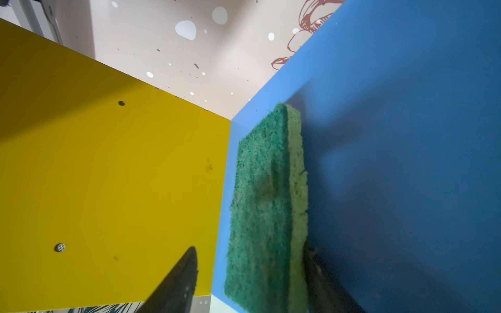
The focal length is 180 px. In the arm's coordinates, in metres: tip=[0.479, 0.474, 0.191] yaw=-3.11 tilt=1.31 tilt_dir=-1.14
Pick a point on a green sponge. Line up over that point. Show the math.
Green sponge: at (265, 284)
Spot straight below the gripper: (263, 256)
Gap right in the image ≈ -0.001 m
Gap up in the image ≈ -0.012 m
Image right, in the arm's axes = (cos(yaw), sin(yaw)) = (cos(-3.11), sin(-3.11)) = (-1.000, -0.032)
Image up, in the arm's axes = (-sin(yaw), cos(yaw)) = (0.032, -1.000)
Move = gap right × image right + gap up × image up = -0.001 × (-1.000, -0.032) + (-0.012) × (0.032, -1.000) = (0.001, 0.012) m
New position = tip + move = (0.479, 0.474) + (0.001, 0.012) = (0.480, 0.486) m
Length of the move = √(0.001² + 0.012²) = 0.012 m
Lined up before the move (within 0.02 m)? 0.012 < 0.02, so yes
